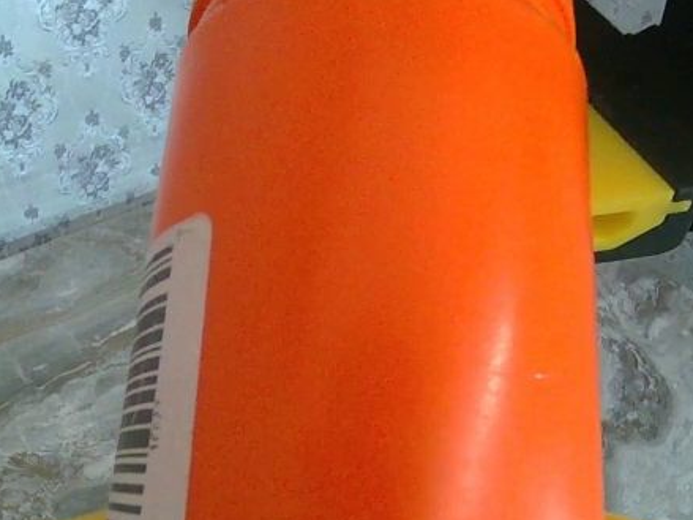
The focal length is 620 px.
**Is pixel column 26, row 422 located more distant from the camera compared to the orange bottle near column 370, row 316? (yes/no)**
Yes

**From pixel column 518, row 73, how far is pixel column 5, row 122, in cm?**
44.6 centimetres

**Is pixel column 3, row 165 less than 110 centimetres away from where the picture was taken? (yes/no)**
Yes

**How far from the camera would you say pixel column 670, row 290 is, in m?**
0.607 metres

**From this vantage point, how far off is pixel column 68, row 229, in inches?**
19.9 inches

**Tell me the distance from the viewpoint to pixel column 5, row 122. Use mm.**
425 millimetres

